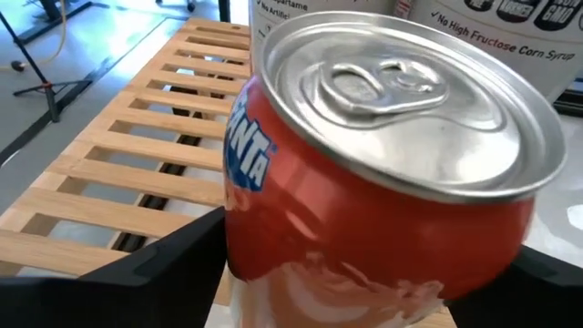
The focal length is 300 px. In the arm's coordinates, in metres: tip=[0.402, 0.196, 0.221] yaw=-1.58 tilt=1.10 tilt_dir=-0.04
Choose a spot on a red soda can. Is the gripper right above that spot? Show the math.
Red soda can: at (383, 251)
Where the gripper would land: (321, 218)
Gap right in the image ~ 0.005 m
Gap up in the image ~ -0.034 m
Image right, in the arm's axes = (cos(yaw), sin(yaw)) = (cos(-1.58), sin(-1.58)) = (-0.009, -1.000)
Image up, in the arm's axes = (-sin(yaw), cos(yaw)) = (1.000, -0.009)
Move = gap right * image right + gap up * image up = 0.005 * (-0.009, -1.000) + (-0.034) * (1.000, -0.009) = (-0.034, -0.005) m
Target = tip + move = (0.402, 0.196) + (-0.034, -0.005) = (0.368, 0.191) m
Distance to move = sqrt((-0.034)**2 + (-0.005)**2) = 0.034 m
Lined up (within 0.02 m)? 0.034 >= 0.02, so no
